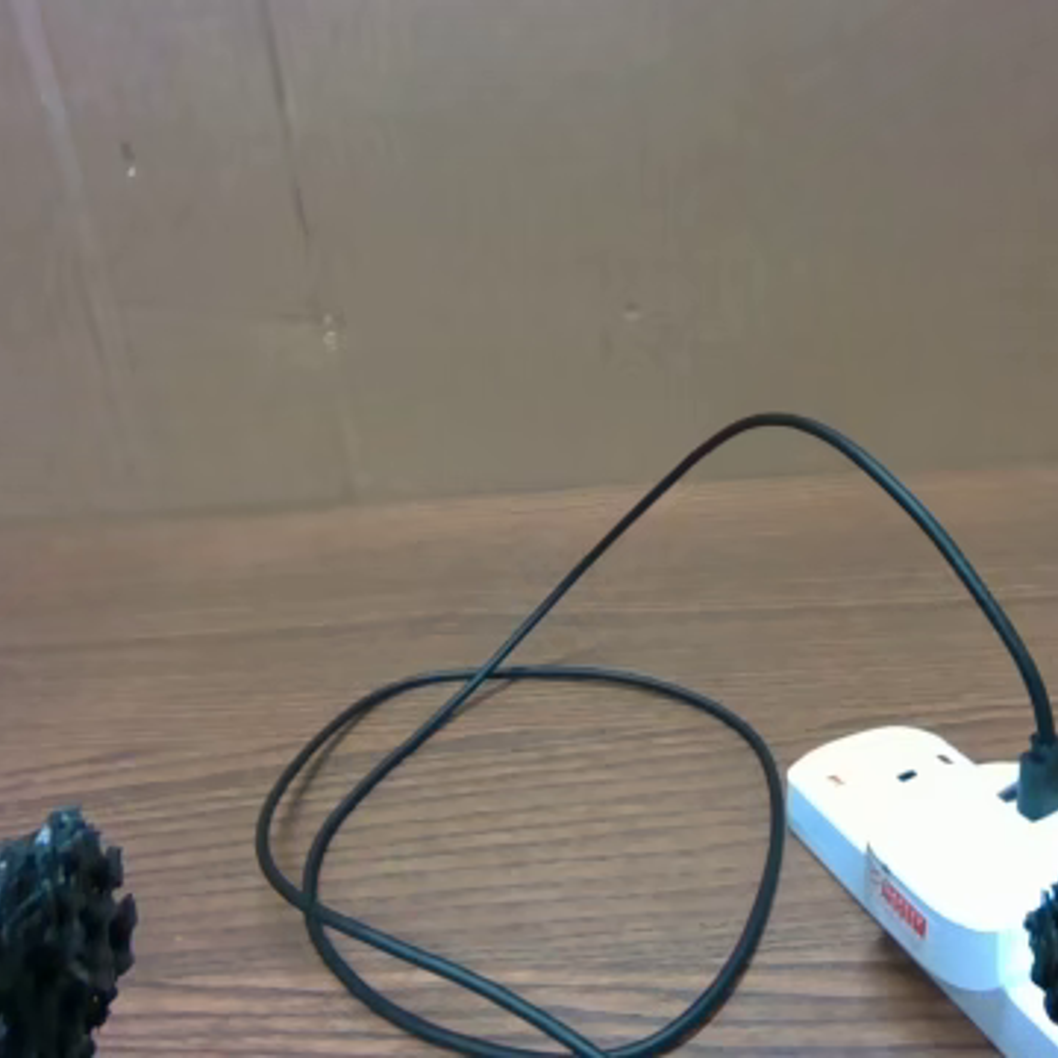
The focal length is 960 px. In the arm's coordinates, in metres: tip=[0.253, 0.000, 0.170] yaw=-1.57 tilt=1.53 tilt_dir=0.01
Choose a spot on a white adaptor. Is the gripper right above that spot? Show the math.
White adaptor: pixel (909, 821)
Going straight down, the gripper lands: below the image
Error right in the image ≈ 0.078 m
Error up in the image ≈ 0.134 m
Image right, in the arm's axes = (cos(yaw), sin(yaw)) = (cos(-1.57), sin(-1.57)) = (0.001, -1.000)
Image up, in the arm's axes = (-sin(yaw), cos(yaw)) = (1.000, 0.001)
Move = error right × image right + error up × image up = 0.078 × (0.001, -1.000) + 0.134 × (1.000, 0.001) = (0.134, -0.078) m
Target = tip + move = (0.253, 0.000) + (0.134, -0.078) = (0.387, -0.078) m
Length of the move = √(0.134² + (-0.078)²) = 0.155 m
Lined up (within 0.02 m)? 0.155 ≥ 0.02, so no
